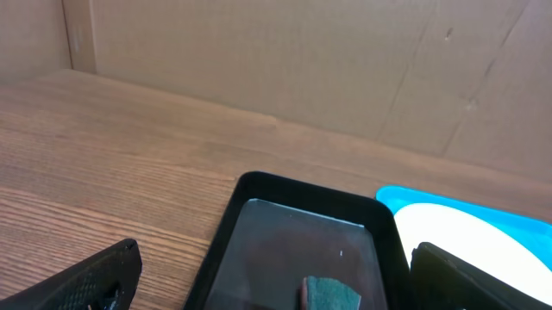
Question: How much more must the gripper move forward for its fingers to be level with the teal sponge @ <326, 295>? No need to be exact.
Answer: 0.09 m

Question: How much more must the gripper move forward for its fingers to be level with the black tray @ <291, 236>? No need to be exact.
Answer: 0.18 m

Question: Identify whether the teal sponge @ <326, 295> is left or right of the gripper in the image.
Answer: Right

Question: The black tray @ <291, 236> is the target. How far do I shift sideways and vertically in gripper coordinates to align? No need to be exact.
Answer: 0.02 m to the right, then 0.16 m down

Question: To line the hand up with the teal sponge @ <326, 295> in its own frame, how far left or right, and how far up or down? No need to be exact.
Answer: 0.04 m to the right, then 0.14 m down

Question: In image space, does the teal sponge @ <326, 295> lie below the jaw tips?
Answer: Yes

